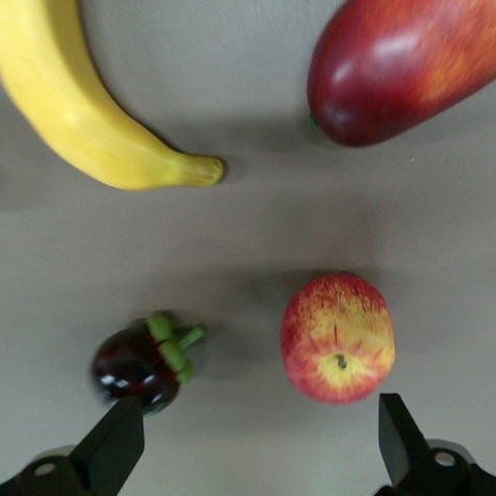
In the camera on the hand, the banana is how much up or down from the gripper center line (mm)?
up 156 mm
Would the gripper have to move left or right to meet the banana?
left
How far ahead of the fingertips is the apple @ 337,331, measured along the gripper's pointing direction (mm)?
around 54 mm
How far must the jaws travel forward to reach the level of the banana (mm)?
around 27 mm
Give the horizontal offset in the image from the fingertips to the apple @ 337,331. (Unit: mm)
right 37 mm
